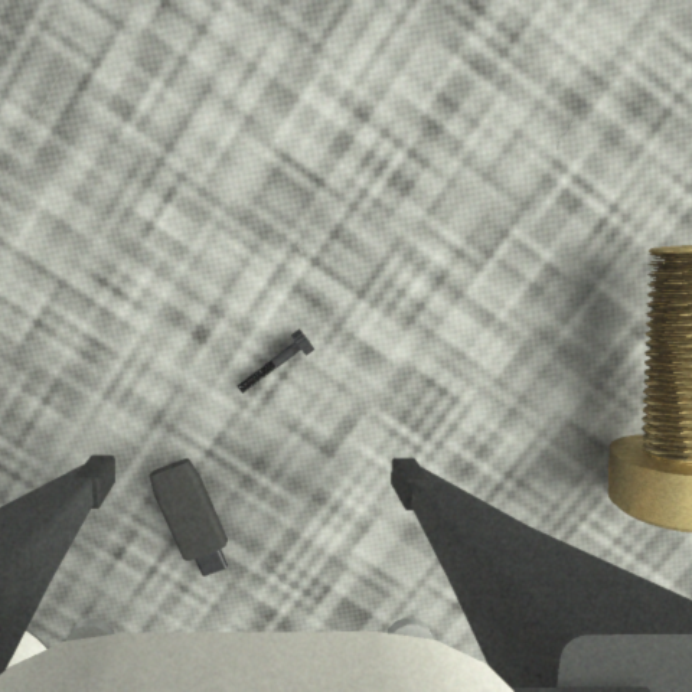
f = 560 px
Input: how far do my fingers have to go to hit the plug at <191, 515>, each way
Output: left: 1.8 cm, down: 1.8 cm, forward: 1.2 cm
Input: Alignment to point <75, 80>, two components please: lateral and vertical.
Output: left: 4.6 cm, up: 10.0 cm
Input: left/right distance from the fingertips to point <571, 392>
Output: right: 9.0 cm
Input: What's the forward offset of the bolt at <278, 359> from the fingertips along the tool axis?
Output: 1.2 cm
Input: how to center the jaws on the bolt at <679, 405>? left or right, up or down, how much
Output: right: 10.6 cm, up: 1.8 cm
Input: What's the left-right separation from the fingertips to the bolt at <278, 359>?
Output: right: 0.7 cm
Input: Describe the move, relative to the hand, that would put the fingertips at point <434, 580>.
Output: right: 5.4 cm, down: 4.2 cm, forward: 1.5 cm
